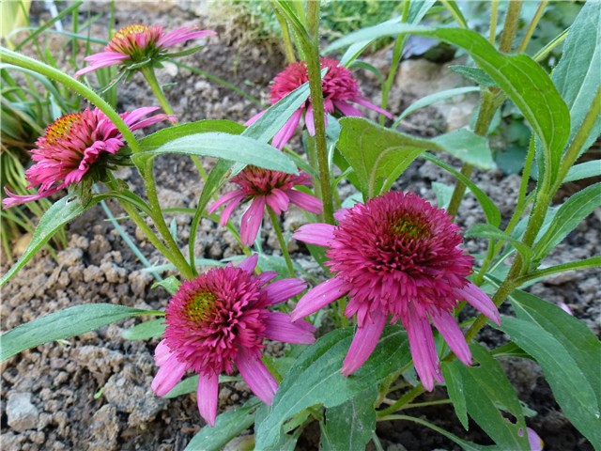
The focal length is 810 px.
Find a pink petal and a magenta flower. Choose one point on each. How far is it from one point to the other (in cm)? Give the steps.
Pink petal: at (423, 348), depth ≈ 34.7 cm
Magenta flower: at (395, 278), depth ≈ 33.7 cm
Difference in the image plane ≈ 3.3 cm
Depth difference = 34.7 - 33.7 = 1.0 cm
Distance = sqrt(difference in the image plane^2 + depth difference^2) = sqrt(3.3^2 + 1.0^2) = 3.4 cm
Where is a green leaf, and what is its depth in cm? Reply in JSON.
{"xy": [504, 76], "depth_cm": 31.2}
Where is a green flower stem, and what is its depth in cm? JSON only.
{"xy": [281, 241], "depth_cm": 46.4}
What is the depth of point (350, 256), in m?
0.35
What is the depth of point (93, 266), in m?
0.62
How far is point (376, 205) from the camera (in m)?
0.36
